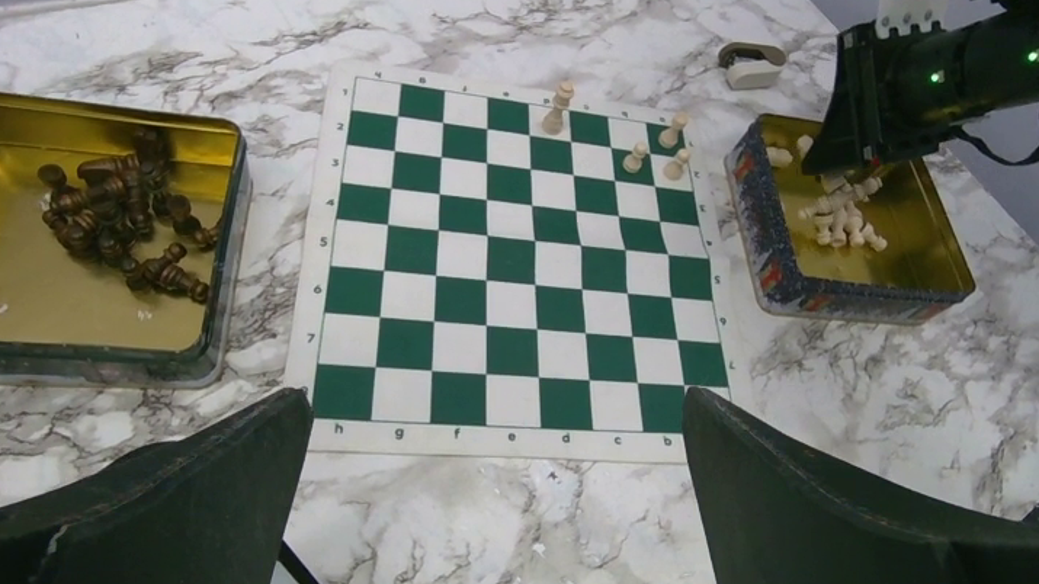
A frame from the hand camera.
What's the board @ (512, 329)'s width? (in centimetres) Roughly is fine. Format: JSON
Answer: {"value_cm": 33}
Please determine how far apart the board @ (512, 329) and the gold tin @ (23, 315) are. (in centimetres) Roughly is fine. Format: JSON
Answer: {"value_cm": 30}
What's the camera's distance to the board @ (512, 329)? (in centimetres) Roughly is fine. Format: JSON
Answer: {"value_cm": 45}
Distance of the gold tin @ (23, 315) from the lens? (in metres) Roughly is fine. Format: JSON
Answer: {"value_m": 0.37}
